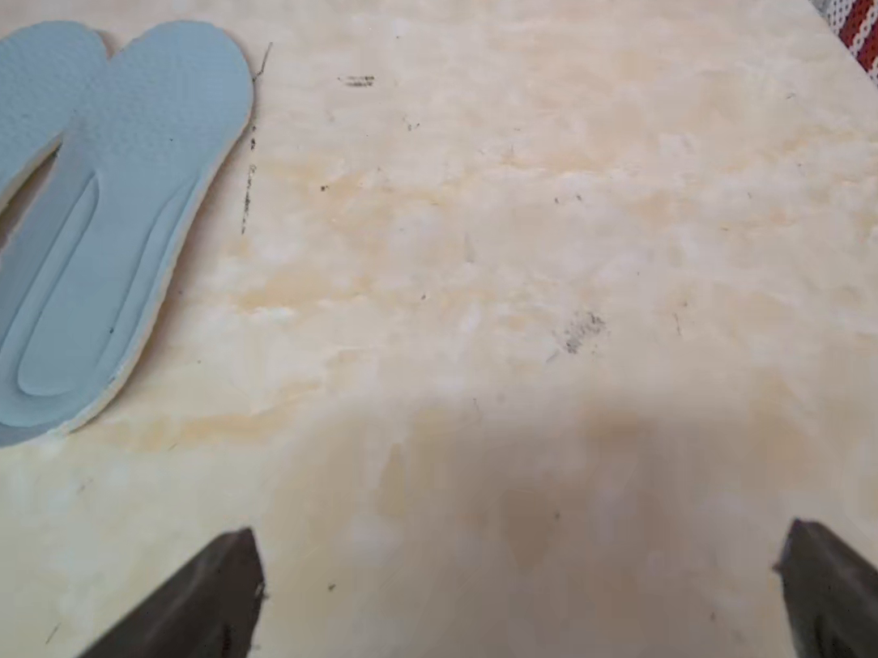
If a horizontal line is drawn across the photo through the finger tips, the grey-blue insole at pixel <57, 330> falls above it.
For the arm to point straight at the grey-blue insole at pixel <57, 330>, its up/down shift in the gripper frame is 3.0 centimetres down.
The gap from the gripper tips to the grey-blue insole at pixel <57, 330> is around 22.0 centimetres.
